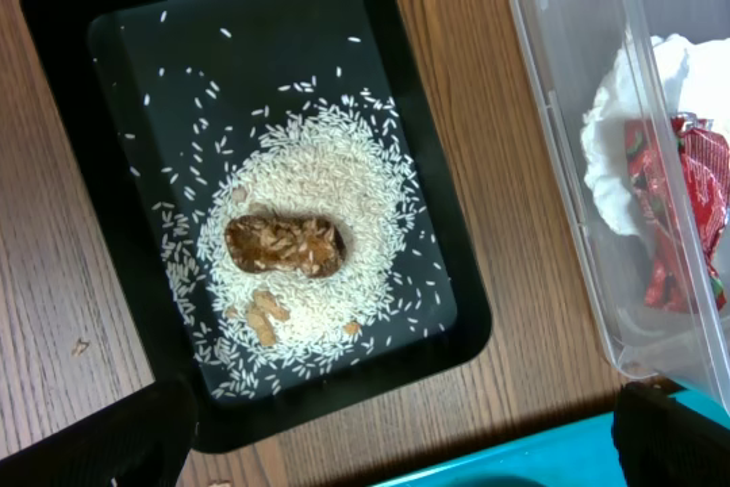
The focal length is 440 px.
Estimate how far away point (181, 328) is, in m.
0.26
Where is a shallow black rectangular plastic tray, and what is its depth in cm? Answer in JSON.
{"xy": [235, 421], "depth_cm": 26.7}
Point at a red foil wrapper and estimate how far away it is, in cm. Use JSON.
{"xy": [704, 150], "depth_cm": 26.1}
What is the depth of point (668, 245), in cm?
24.4
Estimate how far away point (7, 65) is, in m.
0.25
